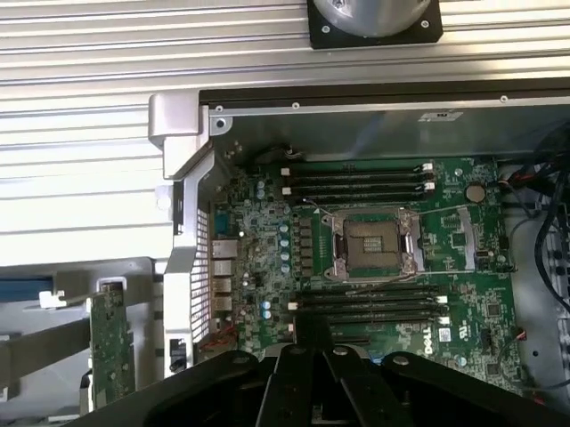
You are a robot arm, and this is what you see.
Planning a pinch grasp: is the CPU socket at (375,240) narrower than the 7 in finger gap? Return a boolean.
true
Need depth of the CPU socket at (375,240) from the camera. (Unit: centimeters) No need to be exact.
37 cm
